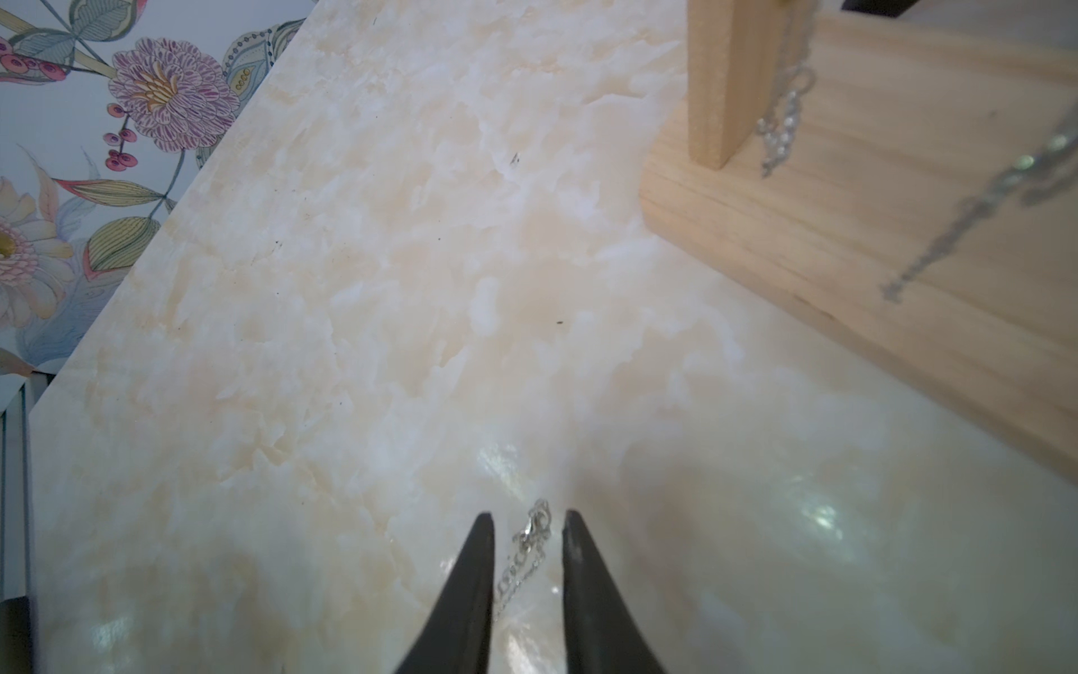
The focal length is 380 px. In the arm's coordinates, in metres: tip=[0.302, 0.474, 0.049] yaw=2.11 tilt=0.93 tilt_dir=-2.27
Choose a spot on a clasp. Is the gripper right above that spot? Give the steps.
Clasp: pixel (538, 523)
Spot straight below the gripper: (569, 528)
Error right in the picture ~ -0.011 m
Error up in the picture ~ 0.002 m
Picture right, in the arm's axes = (cos(yaw), sin(yaw)) = (cos(2.11), sin(2.11)) = (-0.513, 0.858)
Picture up, in the arm's axes = (-sin(yaw), cos(yaw)) = (-0.858, -0.513)
Move = error right * picture right + error up * picture up = -0.011 * (-0.513, 0.858) + 0.002 * (-0.858, -0.513) = (0.004, -0.010) m
New position = tip + move = (0.302, 0.474) + (0.004, -0.010) = (0.306, 0.464) m
Distance to move = sqrt(0.004**2 + (-0.010)**2) = 0.011 m
Lined up (within 0.02 m)? 0.011 < 0.02, so yes
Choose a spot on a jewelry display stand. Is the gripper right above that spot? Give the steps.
Jewelry display stand: pixel (816, 221)
Spot straight below the gripper: (569, 528)
Error right in the picture ~ 0.083 m
Error up in the picture ~ 0.078 m
Picture right, in the arm's axes = (cos(yaw), sin(yaw)) = (cos(2.11), sin(2.11)) = (-0.513, 0.858)
Picture up, in the arm's axes = (-sin(yaw), cos(yaw)) = (-0.858, -0.513)
Move = error right * picture right + error up * picture up = 0.083 * (-0.513, 0.858) + 0.078 * (-0.858, -0.513) = (-0.110, 0.031) m
New position = tip + move = (0.302, 0.474) + (-0.110, 0.031) = (0.192, 0.505) m
Distance to move = sqrt((-0.110)**2 + 0.031**2) = 0.114 m
Lined up (within 0.02 m)? 0.114 >= 0.02, so no
